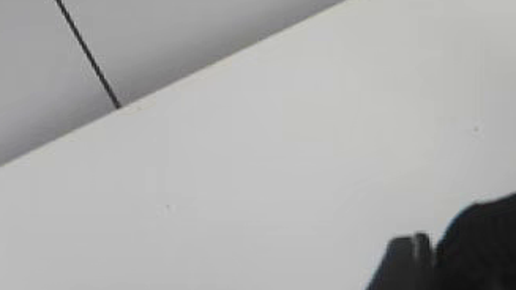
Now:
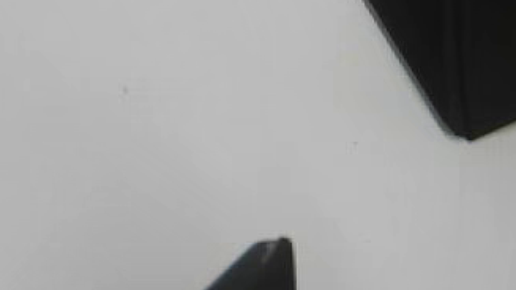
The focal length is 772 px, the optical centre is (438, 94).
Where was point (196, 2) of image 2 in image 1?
out of view
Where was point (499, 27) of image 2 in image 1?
out of view
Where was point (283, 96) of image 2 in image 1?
out of view
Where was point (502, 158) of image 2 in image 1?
out of view
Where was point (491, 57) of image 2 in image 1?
out of view
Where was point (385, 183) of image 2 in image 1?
out of view
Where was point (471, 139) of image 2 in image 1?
out of view
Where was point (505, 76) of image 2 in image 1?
out of view
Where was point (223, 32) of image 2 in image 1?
out of view
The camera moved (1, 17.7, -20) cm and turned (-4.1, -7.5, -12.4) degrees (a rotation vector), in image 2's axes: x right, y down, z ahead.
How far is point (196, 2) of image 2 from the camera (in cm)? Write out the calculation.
Match in image 1: out of view, so can't triangulate
Depth by eye ~ 51.2 cm
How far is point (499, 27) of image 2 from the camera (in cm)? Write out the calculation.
Match in image 1: out of view, so can't triangulate
Depth by eye ~ 38.6 cm
